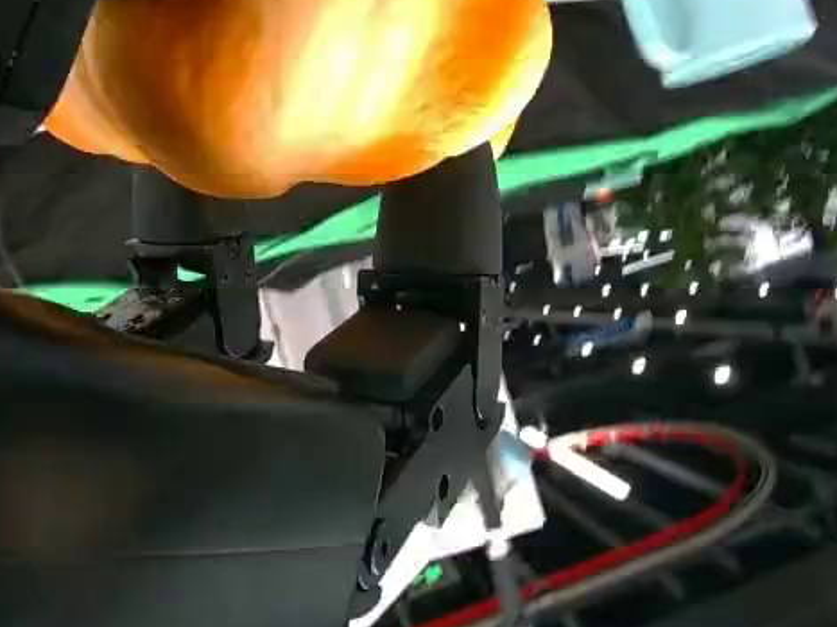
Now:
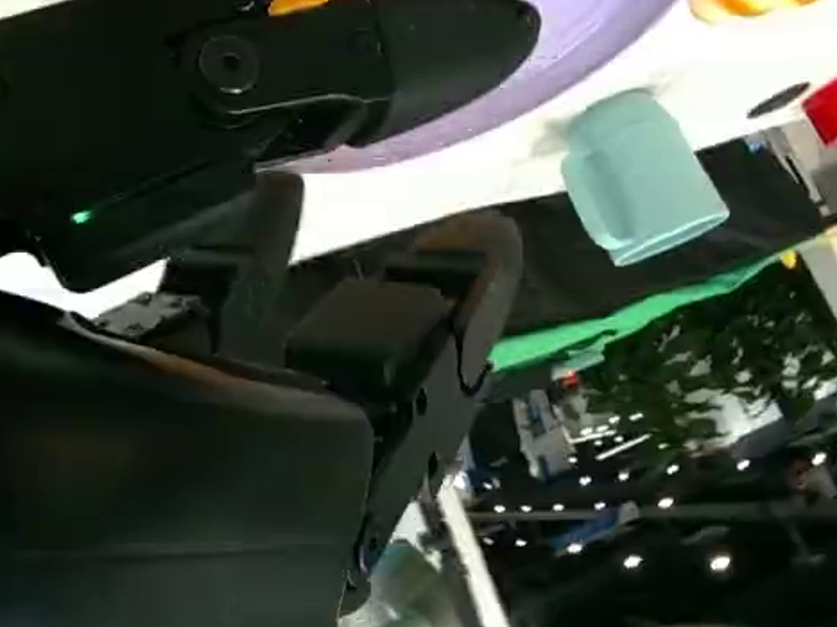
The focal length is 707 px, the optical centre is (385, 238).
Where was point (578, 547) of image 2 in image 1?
[589, 349]
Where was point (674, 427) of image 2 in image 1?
[702, 250]
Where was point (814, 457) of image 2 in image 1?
[836, 288]
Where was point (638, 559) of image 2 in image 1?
[645, 365]
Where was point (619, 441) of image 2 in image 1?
[645, 256]
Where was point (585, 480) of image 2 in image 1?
[606, 289]
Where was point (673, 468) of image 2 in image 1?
[694, 288]
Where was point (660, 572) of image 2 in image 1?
[664, 377]
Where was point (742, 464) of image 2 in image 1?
[763, 290]
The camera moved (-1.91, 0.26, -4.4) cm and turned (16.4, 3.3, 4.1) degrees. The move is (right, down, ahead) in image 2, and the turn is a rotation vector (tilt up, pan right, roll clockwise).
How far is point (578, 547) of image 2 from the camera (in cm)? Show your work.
Match in image 1: (589, 349)
Lens distortion: small
Corrected for the turn = (589, 349) rotated by (-16.4, -3.3, -4.1) degrees = (577, 553)
Parallax in y = 553 − 547 = 6 px, too small to triangulate
Depth ≈ 413.7 cm
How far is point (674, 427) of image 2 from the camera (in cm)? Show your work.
Match in image 1: (702, 250)
Lens distortion: small
Corrected for the turn = (702, 250) rotated by (-16.4, -3.3, -4.1) degrees = (674, 434)
Parallax in y = 434 − 427 = 7 px, too small to triangulate
Depth ≈ 375.4 cm
